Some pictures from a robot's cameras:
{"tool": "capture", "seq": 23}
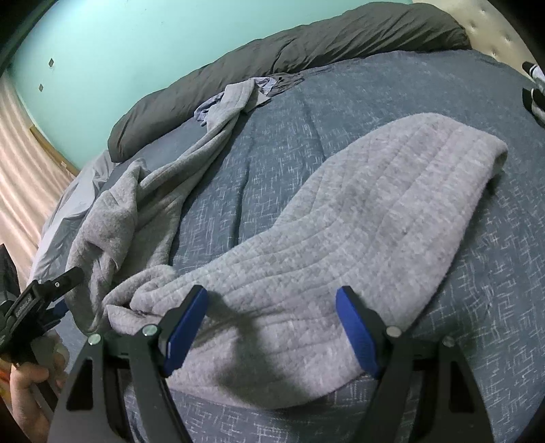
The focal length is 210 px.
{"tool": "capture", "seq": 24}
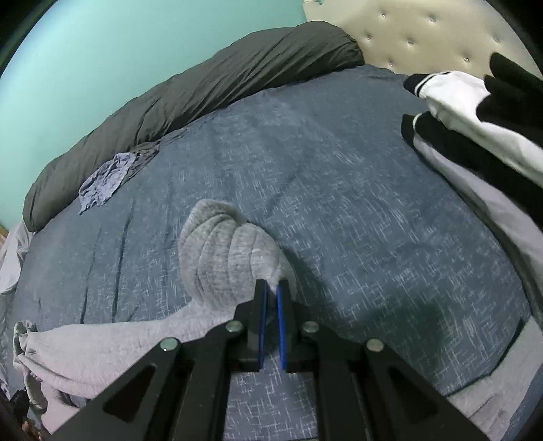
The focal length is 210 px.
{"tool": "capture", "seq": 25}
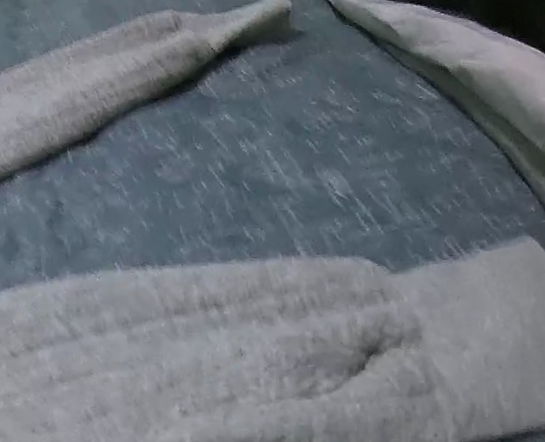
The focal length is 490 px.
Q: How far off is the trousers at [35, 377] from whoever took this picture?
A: Measured from the camera, the trousers at [35, 377] is 16.4 centimeters away.
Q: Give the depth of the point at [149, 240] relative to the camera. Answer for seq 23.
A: From the lens, the point at [149, 240] is about 23.5 centimeters away.
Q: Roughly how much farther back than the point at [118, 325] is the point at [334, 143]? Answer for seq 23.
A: Compared with the point at [118, 325], the point at [334, 143] is farther from the lens by 10.4 centimeters.
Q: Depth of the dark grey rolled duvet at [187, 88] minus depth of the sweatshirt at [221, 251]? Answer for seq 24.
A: The depth of the dark grey rolled duvet at [187, 88] exceeds that of the sweatshirt at [221, 251] by 38.0 centimeters.
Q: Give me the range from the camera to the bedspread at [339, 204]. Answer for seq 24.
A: The range from the camera to the bedspread at [339, 204] is 23.5 centimeters.
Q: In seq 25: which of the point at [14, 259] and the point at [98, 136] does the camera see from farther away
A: Given the point at [14, 259] and the point at [98, 136], the farther one from the lens is the point at [98, 136].
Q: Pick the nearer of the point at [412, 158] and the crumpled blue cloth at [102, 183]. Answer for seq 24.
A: Comparing the point at [412, 158] with the crumpled blue cloth at [102, 183], the nearer to the camera is the point at [412, 158].
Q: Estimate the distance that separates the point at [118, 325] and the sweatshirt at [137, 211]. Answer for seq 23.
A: The sweatshirt at [137, 211] lies at a distance from the point at [118, 325] of about 13.6 centimeters.
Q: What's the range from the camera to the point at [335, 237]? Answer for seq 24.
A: The distance between the lens and the point at [335, 237] is 21.1 centimeters.
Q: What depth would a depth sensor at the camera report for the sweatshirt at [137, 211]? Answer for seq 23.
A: The sweatshirt at [137, 211] has a depth from the camera of 21.5 centimeters.
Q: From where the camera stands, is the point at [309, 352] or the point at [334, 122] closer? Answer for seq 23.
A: Of the point at [309, 352] and the point at [334, 122], the one in front from the camera's view is the point at [309, 352].
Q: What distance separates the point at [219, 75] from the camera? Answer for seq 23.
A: The range from the camera to the point at [219, 75] is 60.6 centimeters.
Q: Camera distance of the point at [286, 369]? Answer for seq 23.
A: In camera coordinates, the point at [286, 369] has a depth of 10.9 centimeters.
